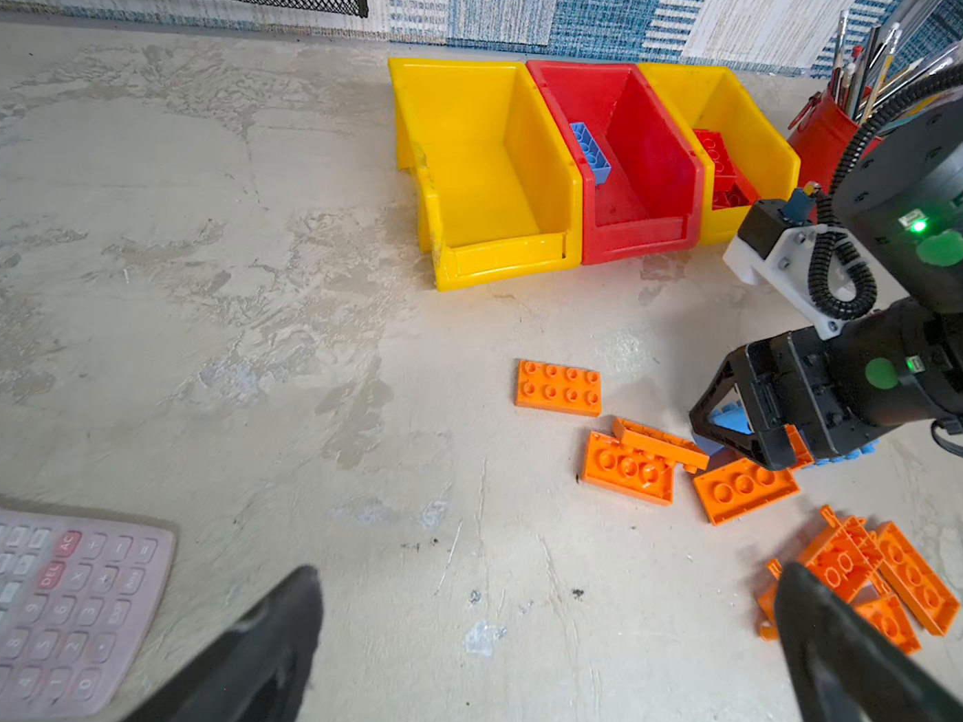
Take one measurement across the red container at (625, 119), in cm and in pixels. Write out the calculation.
Physical span: about 18.2 cm
Opposite edges: (601, 65), (653, 252)
Apparent span = sqrt((653 - 601)^2 + (252 - 65)^2) = 194 px
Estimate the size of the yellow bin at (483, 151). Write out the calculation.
Physical span: about 18.2 cm
Opposite edges: (469, 62), (509, 277)
Apparent span = sqrt((509 - 469)^2 + (277 - 62)^2) = 219 px
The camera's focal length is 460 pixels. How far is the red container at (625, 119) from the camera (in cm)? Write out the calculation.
Distance from the camera = focal length * physical span / apparent span = 460 * 18.2 / 194 = 43.2 cm
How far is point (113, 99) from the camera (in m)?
0.385
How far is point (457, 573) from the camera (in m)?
0.277
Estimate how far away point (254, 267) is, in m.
0.342
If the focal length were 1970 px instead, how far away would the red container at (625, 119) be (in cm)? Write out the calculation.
Distance from the camera = focal length * physical span / apparent span = 1970 * 18.2 / 194 = 184.8 cm
